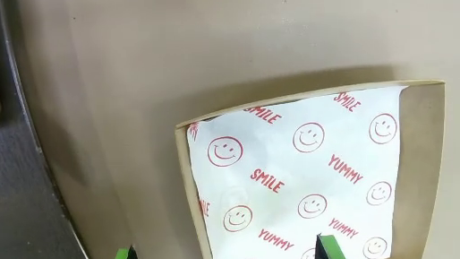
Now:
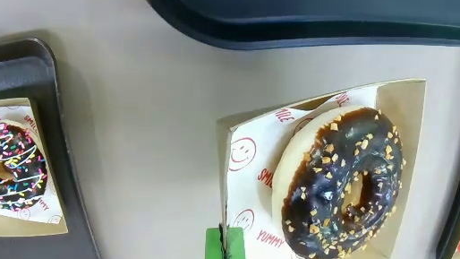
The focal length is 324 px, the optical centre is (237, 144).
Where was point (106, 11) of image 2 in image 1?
out of view
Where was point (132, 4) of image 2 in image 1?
out of view
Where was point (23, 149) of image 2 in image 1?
out of view
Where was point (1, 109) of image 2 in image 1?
out of view
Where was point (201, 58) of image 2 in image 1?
out of view
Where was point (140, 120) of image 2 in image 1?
out of view
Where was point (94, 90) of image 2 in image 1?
out of view
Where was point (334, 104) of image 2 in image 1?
moved
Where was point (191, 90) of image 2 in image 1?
out of view
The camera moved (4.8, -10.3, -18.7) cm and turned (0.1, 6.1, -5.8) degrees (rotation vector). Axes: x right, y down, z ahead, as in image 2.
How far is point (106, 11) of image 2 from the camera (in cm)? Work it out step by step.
Match in image 1: out of view, so can't triangulate
Depth ≈ 25.4 cm
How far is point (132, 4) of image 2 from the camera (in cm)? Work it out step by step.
Match in image 1: out of view, so can't triangulate
Depth ≈ 25.6 cm
